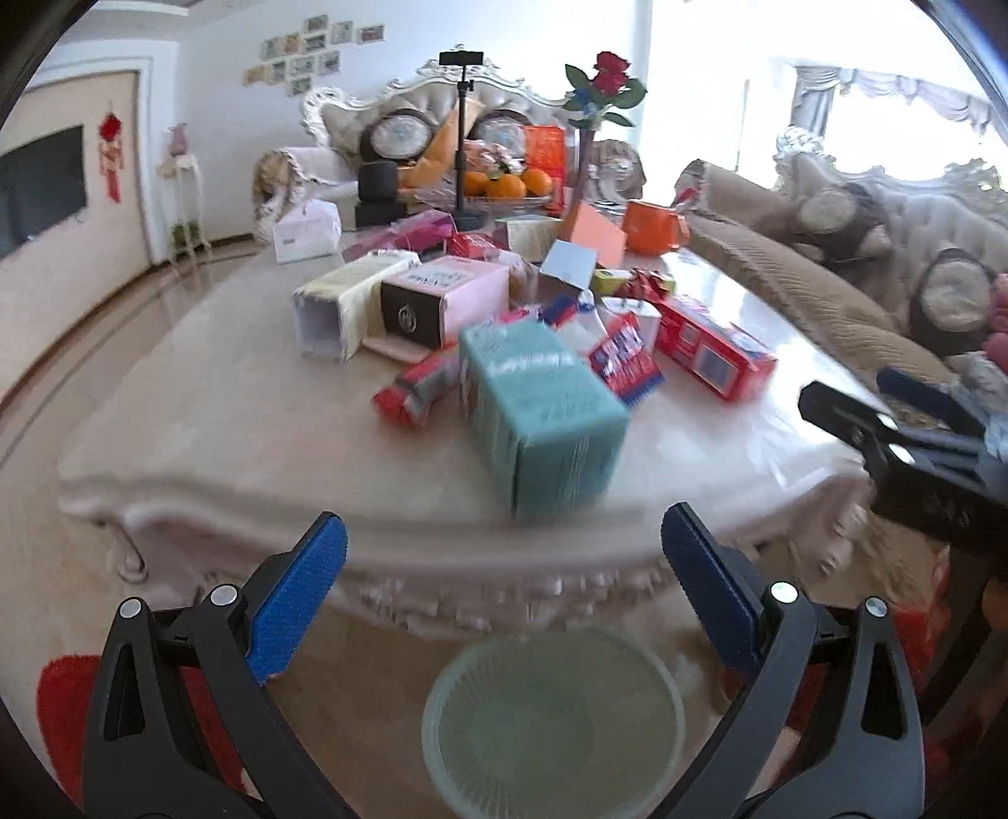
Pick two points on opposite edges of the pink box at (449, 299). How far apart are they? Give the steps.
Actual size ~ 9.8 cm
Endpoints: (384, 322), (508, 279)
Size in pixels = sqrt((508 - 384)**2 + (322 - 279)**2) = 131 px
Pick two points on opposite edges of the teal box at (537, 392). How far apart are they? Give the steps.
Actual size ~ 9.4 cm
Endpoints: (507, 323), (586, 503)
Size in pixels = sqrt((586 - 507)**2 + (503 - 323)**2) = 197 px
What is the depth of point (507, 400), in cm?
14.5
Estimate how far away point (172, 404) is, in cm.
20.5
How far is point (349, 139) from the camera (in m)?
1.609
